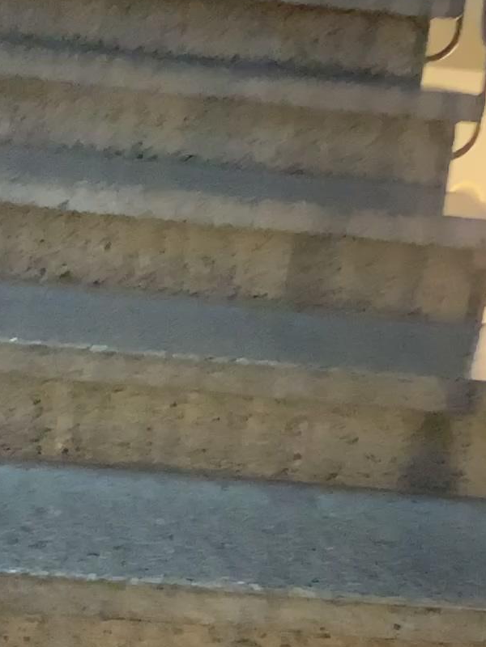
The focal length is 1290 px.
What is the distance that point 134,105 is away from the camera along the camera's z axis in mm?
2190

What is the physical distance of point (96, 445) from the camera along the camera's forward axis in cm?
165

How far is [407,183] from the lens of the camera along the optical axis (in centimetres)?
216

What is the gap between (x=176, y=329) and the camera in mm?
1750

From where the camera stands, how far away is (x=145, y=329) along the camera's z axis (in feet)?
5.69

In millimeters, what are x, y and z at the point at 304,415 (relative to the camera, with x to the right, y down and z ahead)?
(76, 115, 1656)

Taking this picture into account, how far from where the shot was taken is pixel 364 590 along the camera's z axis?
4.69 ft

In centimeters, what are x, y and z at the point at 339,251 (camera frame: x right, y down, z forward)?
(14, -11, 191)

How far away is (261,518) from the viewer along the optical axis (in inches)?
60.4

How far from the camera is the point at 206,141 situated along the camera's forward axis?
213 cm

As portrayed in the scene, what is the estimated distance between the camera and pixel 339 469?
1.69m
